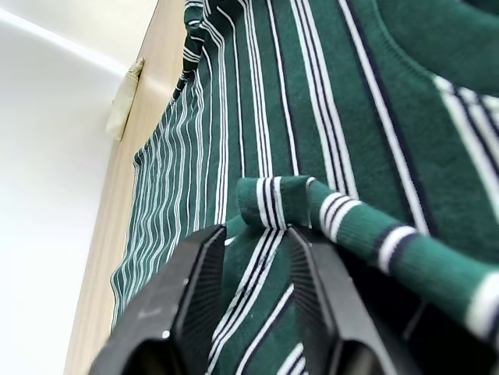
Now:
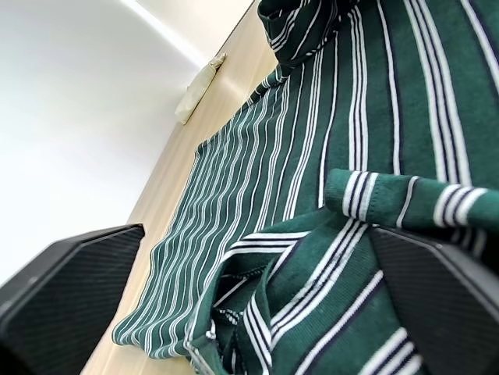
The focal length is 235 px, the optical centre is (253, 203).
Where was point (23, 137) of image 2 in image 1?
out of view
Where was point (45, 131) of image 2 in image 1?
out of view
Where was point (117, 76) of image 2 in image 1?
[35, 109]
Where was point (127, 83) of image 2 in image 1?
[49, 113]
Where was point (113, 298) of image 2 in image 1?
on the gripper
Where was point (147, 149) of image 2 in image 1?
[92, 178]
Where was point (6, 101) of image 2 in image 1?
out of view
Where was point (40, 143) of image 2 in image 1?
out of view
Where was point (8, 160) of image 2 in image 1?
out of view
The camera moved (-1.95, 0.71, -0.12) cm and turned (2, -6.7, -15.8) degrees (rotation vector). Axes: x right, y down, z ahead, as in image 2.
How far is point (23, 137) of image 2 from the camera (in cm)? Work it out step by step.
Match in image 1: out of view, so can't triangulate
Estimated depth ≈ 57.0 cm
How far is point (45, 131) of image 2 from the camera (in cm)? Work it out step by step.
Match in image 1: out of view, so can't triangulate
Estimated depth ≈ 59.8 cm
